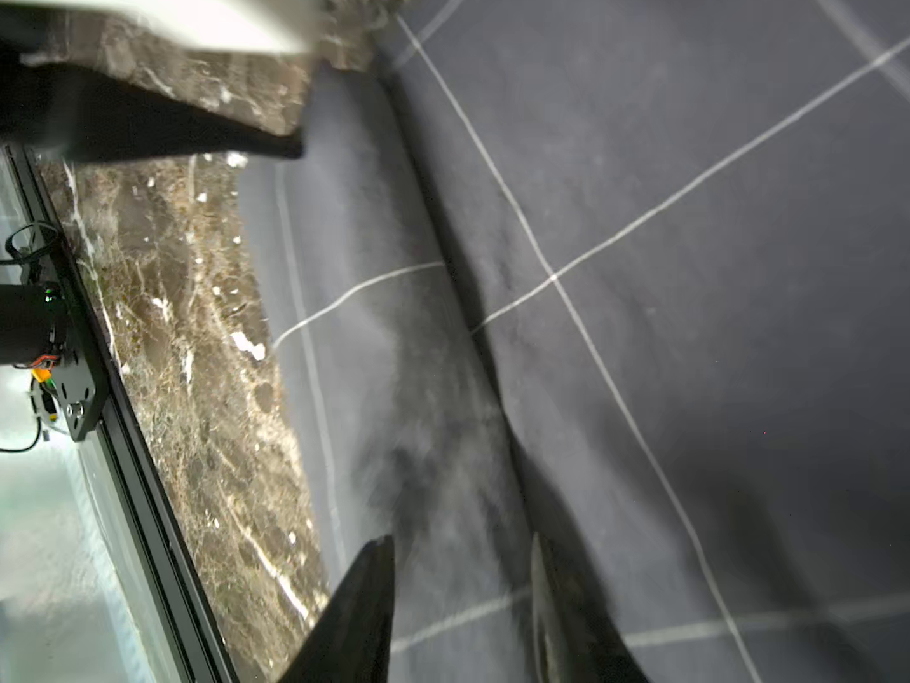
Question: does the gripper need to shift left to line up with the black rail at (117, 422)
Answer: yes

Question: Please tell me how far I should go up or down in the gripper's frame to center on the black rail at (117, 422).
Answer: 14.2cm down

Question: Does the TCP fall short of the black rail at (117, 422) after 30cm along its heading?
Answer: no

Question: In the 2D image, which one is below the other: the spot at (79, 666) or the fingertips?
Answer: the spot at (79, 666)

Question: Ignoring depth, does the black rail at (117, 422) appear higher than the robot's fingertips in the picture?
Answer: yes

